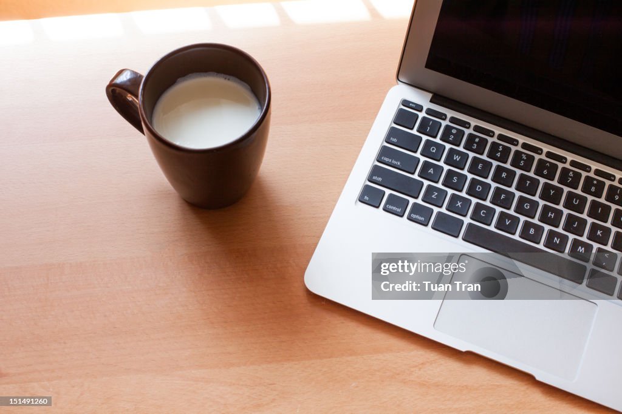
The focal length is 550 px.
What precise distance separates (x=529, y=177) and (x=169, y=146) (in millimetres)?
349

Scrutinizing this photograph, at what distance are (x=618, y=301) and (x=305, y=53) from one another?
42 cm

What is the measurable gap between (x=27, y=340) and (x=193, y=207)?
0.63ft

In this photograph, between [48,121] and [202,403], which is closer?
[202,403]

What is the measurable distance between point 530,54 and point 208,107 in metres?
0.31

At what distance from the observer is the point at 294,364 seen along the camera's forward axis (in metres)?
0.50

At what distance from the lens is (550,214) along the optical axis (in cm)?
54

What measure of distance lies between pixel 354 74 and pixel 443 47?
0.12 meters

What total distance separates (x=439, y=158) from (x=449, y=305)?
15 centimetres

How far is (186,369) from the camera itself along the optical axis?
50 cm

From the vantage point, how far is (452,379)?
1.64 feet

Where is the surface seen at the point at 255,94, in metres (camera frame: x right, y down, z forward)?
(-0.05, -0.10, 0.50)

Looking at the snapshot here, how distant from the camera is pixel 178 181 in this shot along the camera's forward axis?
19.5 inches

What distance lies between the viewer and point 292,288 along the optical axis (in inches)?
20.8

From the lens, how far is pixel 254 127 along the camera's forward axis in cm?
45

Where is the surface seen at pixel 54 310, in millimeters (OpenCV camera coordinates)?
(-240, 97, 516)

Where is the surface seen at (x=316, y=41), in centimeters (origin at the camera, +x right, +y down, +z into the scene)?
(1, -19, 65)

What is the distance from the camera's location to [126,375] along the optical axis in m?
0.49

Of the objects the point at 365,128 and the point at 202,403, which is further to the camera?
the point at 365,128

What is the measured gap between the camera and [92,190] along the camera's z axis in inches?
22.2
